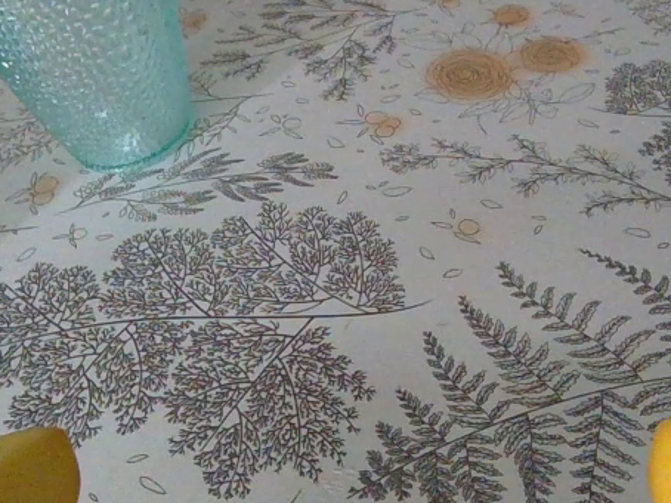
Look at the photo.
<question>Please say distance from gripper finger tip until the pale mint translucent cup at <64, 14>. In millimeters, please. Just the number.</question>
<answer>164</answer>
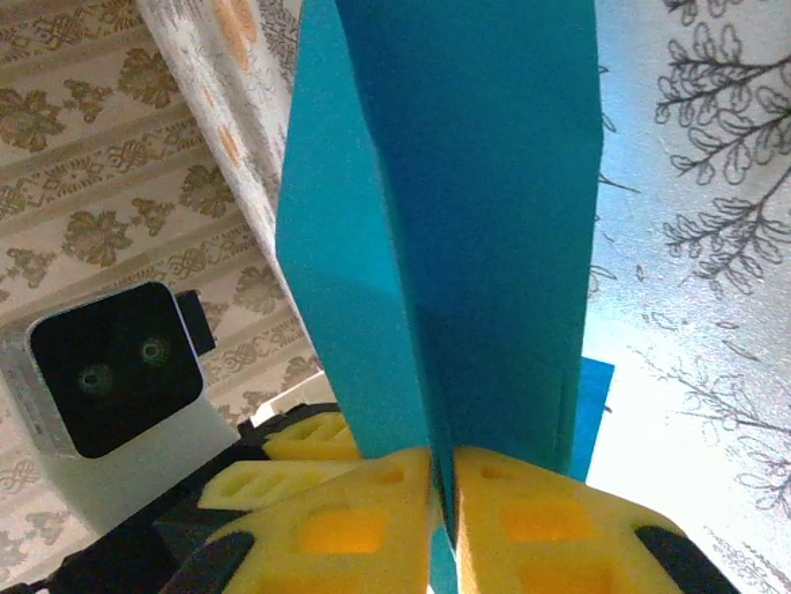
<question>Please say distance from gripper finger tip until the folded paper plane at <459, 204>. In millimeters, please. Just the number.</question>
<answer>47</answer>
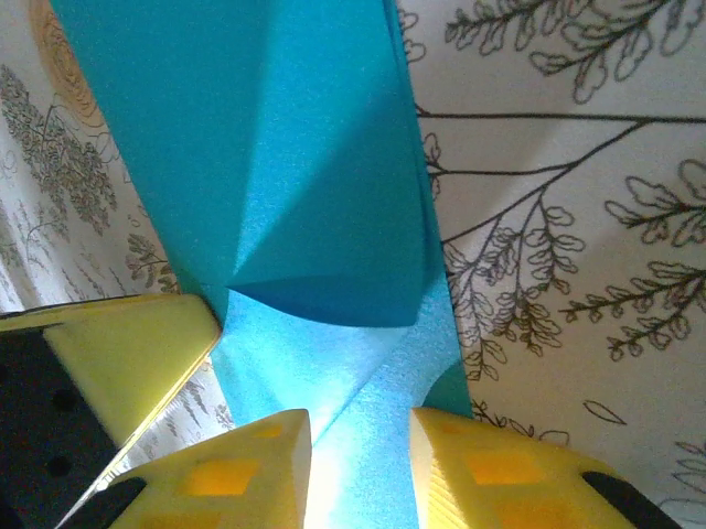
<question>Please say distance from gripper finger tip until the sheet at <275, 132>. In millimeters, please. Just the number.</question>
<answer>64</answer>
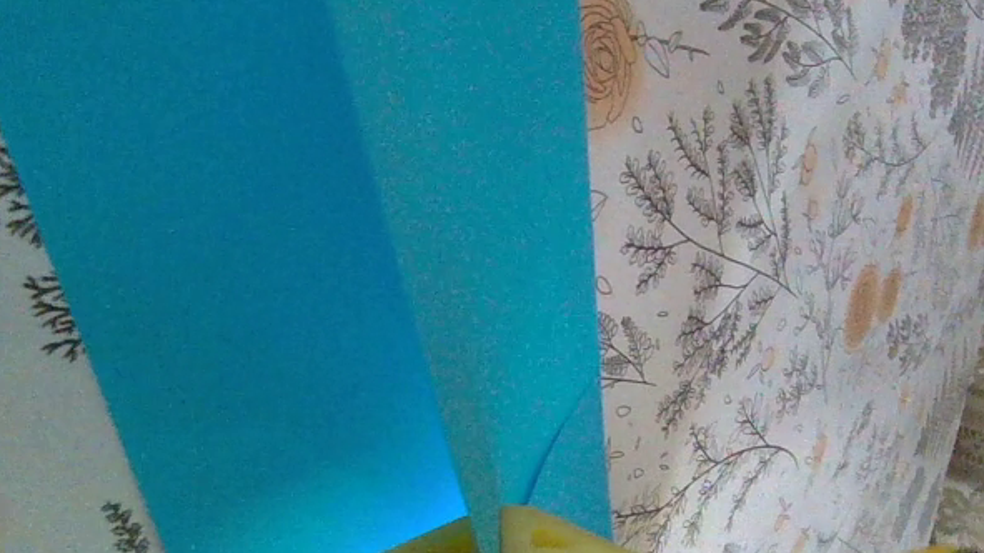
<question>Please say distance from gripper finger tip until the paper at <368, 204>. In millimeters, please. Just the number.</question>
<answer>53</answer>
